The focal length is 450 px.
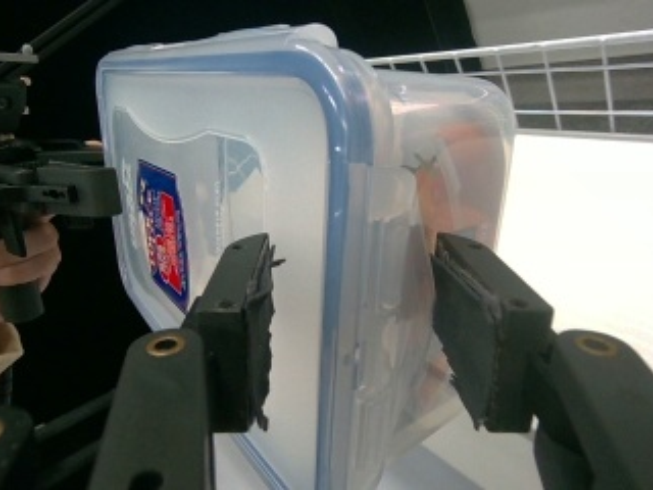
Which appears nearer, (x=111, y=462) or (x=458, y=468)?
(x=111, y=462)

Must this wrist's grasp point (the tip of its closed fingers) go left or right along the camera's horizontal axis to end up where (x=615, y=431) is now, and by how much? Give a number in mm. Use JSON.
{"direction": "right", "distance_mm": 26}

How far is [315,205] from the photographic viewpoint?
0.088 metres

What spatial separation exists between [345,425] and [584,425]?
0.048m

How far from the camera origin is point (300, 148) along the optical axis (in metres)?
0.090

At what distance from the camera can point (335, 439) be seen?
0.298ft

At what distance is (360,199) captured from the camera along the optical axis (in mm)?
80

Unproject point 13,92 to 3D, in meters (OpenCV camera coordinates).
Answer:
(-0.183, -0.089, 0.252)

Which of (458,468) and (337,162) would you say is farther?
(458,468)

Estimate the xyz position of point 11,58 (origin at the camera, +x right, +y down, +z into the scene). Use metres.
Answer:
(-0.182, -0.108, 0.250)

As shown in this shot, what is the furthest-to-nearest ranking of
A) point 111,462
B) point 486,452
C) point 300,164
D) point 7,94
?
point 486,452 → point 7,94 → point 300,164 → point 111,462

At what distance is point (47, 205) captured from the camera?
0.710ft

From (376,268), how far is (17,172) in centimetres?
20.4

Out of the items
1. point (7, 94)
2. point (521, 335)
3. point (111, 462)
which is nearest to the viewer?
point (111, 462)

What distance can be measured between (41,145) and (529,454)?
1.275 feet

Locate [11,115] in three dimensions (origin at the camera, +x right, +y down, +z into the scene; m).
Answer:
(-0.188, -0.077, 0.258)

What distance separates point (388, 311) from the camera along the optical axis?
0.091 m

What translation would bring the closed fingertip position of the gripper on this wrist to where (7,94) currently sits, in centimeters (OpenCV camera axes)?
(-19.0, -9.3, 13.6)

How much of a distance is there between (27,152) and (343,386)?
10.41 inches

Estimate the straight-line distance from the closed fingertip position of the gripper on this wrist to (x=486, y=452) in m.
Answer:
0.288

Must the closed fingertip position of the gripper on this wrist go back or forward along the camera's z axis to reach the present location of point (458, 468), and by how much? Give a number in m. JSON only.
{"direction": "forward", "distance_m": 0.226}

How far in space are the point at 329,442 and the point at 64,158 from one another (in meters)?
0.250

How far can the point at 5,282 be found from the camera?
261 mm

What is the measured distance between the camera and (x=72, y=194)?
0.208 m

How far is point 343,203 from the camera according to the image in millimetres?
79

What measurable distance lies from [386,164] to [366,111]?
1.0 cm
